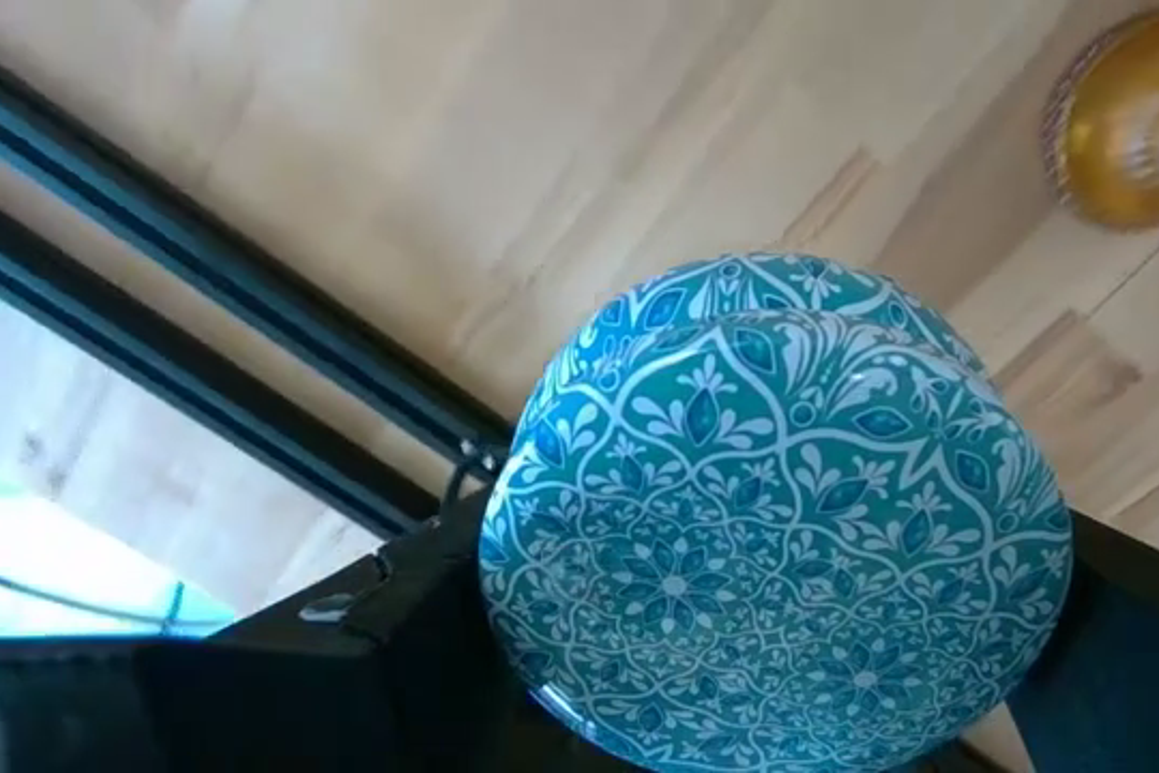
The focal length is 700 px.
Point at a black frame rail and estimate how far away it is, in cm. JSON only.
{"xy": [48, 142], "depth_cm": 24.0}
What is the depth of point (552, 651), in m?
0.073
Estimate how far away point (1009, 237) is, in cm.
24.8
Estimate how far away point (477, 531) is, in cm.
8.2
